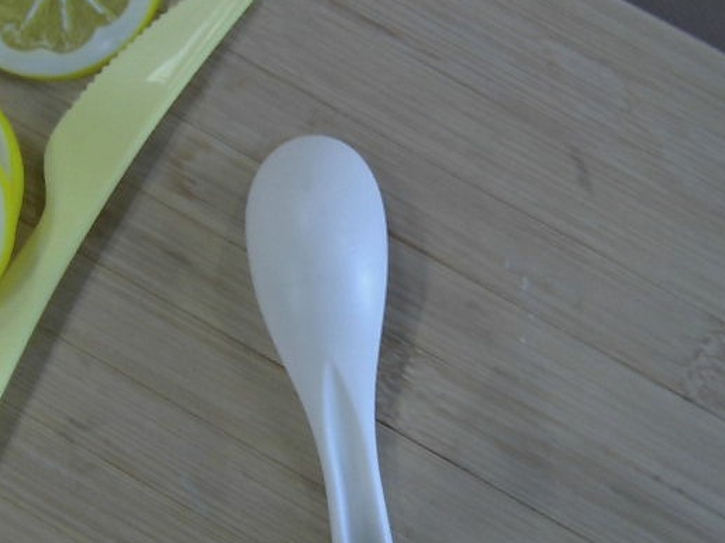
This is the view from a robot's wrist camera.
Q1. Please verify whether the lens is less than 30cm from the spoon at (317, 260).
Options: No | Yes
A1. Yes

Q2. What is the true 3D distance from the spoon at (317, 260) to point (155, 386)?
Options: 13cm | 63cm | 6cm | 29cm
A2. 6cm

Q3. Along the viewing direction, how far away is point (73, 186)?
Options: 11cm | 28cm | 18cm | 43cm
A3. 18cm

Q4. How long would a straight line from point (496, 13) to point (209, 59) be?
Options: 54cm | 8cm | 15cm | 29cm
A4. 8cm

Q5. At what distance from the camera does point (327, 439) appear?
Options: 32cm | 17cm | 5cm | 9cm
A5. 17cm

